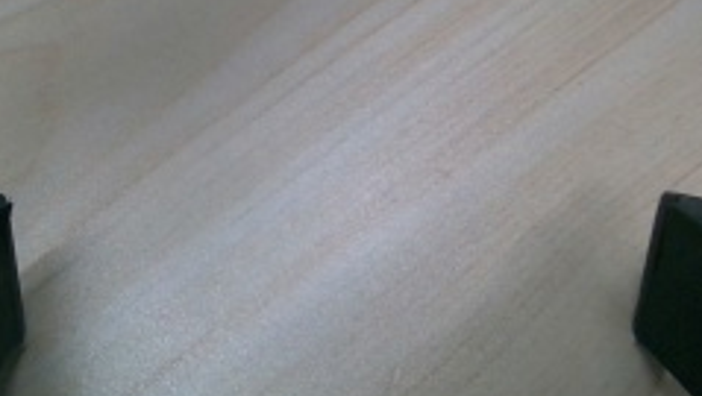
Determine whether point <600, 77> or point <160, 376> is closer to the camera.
Point <160, 376>
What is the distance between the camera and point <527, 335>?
4.1 in
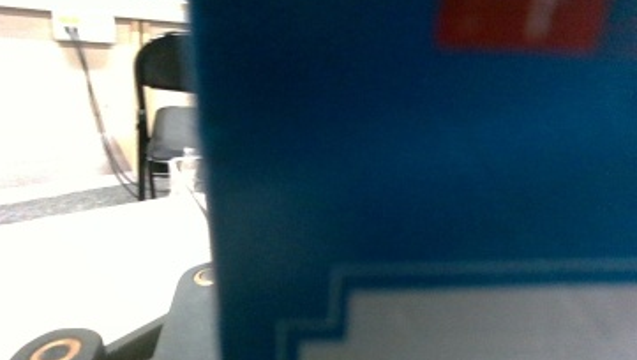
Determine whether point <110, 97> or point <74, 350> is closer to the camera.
Point <74, 350>
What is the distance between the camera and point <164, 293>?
14.5 in
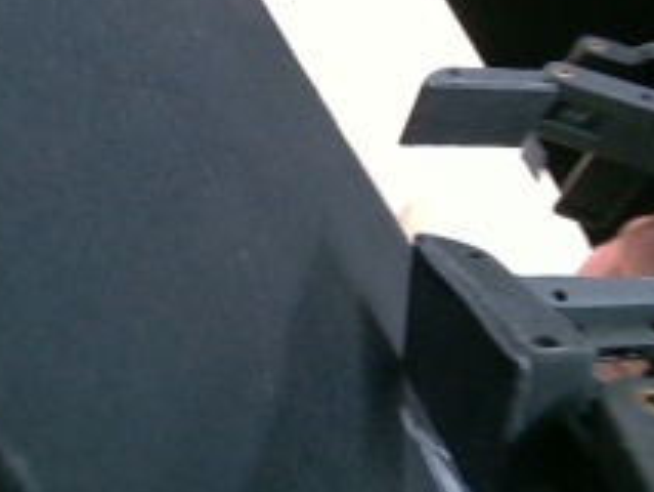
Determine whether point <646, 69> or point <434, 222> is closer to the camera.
Point <646, 69>
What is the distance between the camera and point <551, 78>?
7.9 in
